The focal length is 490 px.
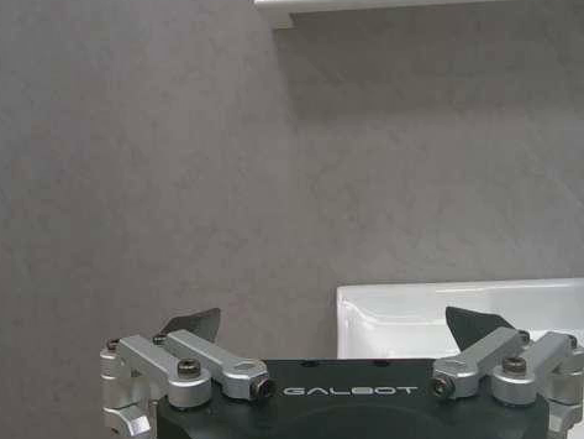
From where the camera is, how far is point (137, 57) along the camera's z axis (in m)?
0.678

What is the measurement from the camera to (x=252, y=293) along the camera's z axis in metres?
0.733

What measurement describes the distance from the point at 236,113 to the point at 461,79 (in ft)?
1.017

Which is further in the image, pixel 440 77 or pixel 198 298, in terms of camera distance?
pixel 198 298

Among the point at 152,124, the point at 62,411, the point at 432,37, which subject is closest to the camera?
the point at 432,37

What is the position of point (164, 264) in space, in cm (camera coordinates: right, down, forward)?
(-19.0, 6.6, 73.7)

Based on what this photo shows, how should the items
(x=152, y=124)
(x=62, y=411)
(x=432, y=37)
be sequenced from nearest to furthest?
(x=432, y=37) < (x=152, y=124) < (x=62, y=411)

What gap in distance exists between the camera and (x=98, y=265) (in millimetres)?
748

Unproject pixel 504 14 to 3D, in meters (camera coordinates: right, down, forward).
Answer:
(0.279, -0.269, 0.618)

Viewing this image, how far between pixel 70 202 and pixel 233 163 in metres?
0.254

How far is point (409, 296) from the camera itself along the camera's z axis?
0.687 meters

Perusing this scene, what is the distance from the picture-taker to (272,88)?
0.667 metres

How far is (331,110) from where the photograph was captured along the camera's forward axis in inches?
26.21

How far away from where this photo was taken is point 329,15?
627 millimetres

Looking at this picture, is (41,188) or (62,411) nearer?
(41,188)

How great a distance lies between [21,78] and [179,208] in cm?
29.1

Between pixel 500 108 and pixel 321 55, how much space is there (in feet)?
0.830

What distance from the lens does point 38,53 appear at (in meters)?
0.691

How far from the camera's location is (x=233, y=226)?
0.714 meters

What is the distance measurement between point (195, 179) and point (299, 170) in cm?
15.1

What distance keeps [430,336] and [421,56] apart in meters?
0.376

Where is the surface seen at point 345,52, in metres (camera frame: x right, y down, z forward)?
(0.072, -0.225, 0.648)
